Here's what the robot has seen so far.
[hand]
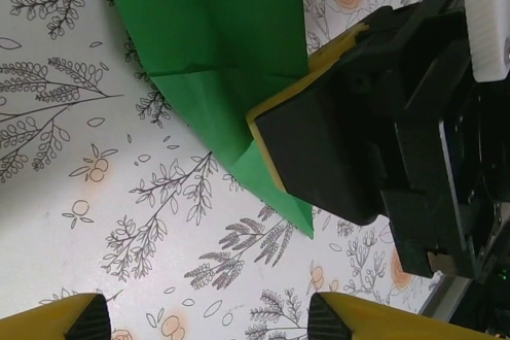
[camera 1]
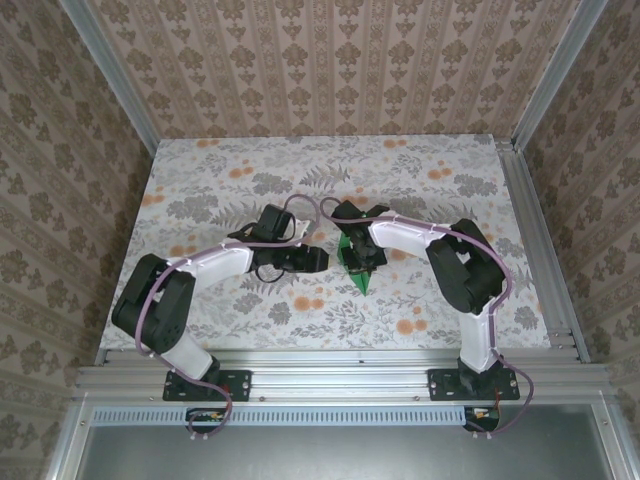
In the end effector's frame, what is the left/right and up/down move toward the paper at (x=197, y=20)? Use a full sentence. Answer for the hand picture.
The in-plane displacement between the gripper axis and the paper at (x=197, y=20) amounts to 3 mm left and 54 mm up.
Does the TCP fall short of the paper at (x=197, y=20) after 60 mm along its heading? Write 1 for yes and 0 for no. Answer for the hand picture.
1
